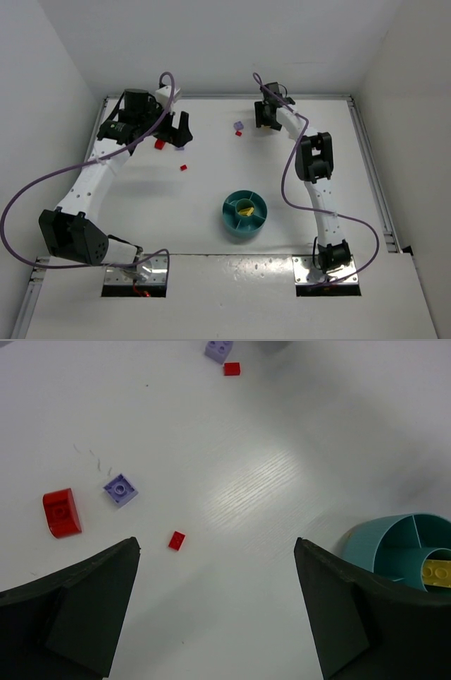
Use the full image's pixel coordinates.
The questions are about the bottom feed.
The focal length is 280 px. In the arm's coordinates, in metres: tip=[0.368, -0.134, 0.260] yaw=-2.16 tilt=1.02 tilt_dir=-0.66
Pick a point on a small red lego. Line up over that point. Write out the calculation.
Small red lego: at (177, 541)
Going straight down, the gripper lands at: (204, 549)
Gap right in the image ~ -0.037 m
Gap up in the image ~ 0.011 m
Image right, in the arm's axes = (cos(yaw), sin(yaw)) = (cos(-2.16), sin(-2.16)) = (-0.556, -0.831)
Image up, in the arm's axes = (-sin(yaw), cos(yaw)) = (0.831, -0.556)
Move = gap right * image right + gap up * image up = -0.037 * (-0.556, -0.831) + 0.011 * (0.831, -0.556) = (0.030, 0.025) m
New position = tip + move = (0.368, -0.134) + (0.030, 0.025) = (0.398, -0.109) m
Length of the move = sqrt(0.030**2 + 0.025**2) = 0.039 m
Lined up before moving (within 0.02 m)? 0.039 >= 0.02, so no
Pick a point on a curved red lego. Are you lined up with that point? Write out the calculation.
Curved red lego: at (62, 512)
Going straight down, the gripper lands at: (204, 549)
Gap right in the image ~ -0.186 m
Gap up in the image ~ 0.049 m
Image right, in the arm's axes = (cos(yaw), sin(yaw)) = (cos(-2.16), sin(-2.16)) = (-0.556, -0.831)
Image up, in the arm's axes = (-sin(yaw), cos(yaw)) = (0.831, -0.556)
Move = gap right * image right + gap up * image up = -0.186 * (-0.556, -0.831) + 0.049 * (0.831, -0.556) = (0.144, 0.127) m
New position = tip + move = (0.368, -0.134) + (0.144, 0.127) = (0.512, -0.007) m
Length of the move = sqrt(0.144**2 + 0.127**2) = 0.192 m
Lined up (within 0.02 m)? 0.192 >= 0.02, so no
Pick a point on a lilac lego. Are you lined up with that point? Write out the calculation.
Lilac lego: at (121, 489)
Going straight down, the gripper lands at: (204, 549)
Gap right in the image ~ -0.114 m
Gap up in the image ~ 0.082 m
Image right, in the arm's axes = (cos(yaw), sin(yaw)) = (cos(-2.16), sin(-2.16)) = (-0.556, -0.831)
Image up, in the arm's axes = (-sin(yaw), cos(yaw)) = (0.831, -0.556)
Move = gap right * image right + gap up * image up = -0.114 * (-0.556, -0.831) + 0.082 * (0.831, -0.556) = (0.132, 0.049) m
New position = tip + move = (0.368, -0.134) + (0.132, 0.049) = (0.500, -0.085) m
Length of the move = sqrt(0.132**2 + 0.049**2) = 0.141 m
Lined up (within 0.02 m)? 0.141 >= 0.02, so no
